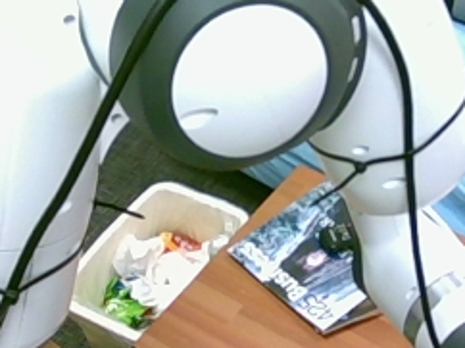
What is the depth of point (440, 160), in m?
0.459
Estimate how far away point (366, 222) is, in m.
0.648
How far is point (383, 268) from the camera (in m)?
0.683
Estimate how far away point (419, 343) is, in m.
0.643
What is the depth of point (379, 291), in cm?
68.7
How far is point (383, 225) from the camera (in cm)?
66.0
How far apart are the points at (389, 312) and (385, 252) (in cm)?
5.4
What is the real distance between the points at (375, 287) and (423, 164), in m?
0.257
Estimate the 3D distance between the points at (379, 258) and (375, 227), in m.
0.040
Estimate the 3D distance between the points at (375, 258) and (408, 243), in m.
0.033
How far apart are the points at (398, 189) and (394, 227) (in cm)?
20.8
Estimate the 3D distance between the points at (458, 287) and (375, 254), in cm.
8.7
